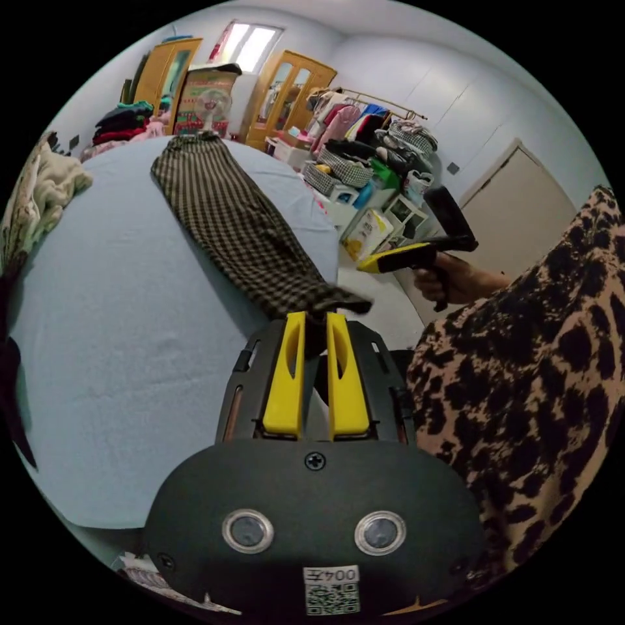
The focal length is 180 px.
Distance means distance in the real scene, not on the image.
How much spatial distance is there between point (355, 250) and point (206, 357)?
2.179 m

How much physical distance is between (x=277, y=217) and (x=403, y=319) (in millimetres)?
1933

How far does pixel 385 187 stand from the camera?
1.630 metres

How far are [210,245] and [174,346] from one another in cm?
22.6

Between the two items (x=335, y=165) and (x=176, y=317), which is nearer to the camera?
(x=176, y=317)

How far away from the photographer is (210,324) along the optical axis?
301 mm

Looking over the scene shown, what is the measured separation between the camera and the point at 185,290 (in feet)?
0.982

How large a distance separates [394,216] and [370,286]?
2.998 ft

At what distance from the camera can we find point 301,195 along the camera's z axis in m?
0.626

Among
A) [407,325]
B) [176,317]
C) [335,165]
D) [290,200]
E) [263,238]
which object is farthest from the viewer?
[407,325]

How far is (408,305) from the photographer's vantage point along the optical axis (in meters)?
2.189

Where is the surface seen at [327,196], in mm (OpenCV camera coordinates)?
(119, -1225, 1596)

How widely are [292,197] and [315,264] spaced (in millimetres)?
346

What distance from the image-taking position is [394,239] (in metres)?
2.044

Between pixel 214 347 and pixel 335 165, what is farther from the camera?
pixel 335 165

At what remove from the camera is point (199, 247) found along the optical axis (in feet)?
1.128

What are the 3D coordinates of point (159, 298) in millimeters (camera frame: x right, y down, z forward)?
(-287, -38, 264)

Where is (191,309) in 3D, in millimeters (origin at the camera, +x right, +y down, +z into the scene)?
(-229, -18, 295)

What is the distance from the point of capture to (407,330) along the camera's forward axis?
1.930 m

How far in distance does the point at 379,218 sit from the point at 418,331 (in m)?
1.392

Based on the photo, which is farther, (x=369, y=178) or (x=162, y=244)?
(x=369, y=178)

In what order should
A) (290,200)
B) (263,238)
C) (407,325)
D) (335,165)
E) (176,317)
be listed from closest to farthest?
(176,317)
(263,238)
(290,200)
(335,165)
(407,325)

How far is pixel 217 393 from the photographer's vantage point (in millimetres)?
256
